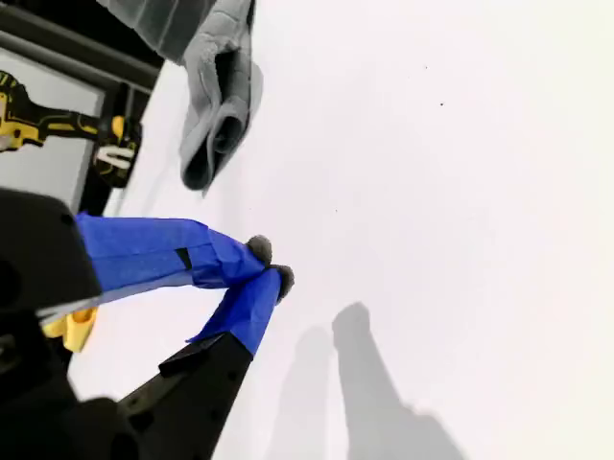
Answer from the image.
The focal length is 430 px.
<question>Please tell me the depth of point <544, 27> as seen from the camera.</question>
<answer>~11.6 centimetres.</answer>
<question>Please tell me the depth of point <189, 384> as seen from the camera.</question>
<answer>~8.6 centimetres.</answer>
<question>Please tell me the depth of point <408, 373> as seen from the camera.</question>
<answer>~12.7 centimetres.</answer>
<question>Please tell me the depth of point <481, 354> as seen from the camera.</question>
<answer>~11.0 centimetres.</answer>
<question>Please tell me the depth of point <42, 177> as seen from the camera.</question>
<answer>~104.8 centimetres.</answer>
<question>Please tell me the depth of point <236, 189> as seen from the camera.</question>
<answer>~26.7 centimetres.</answer>
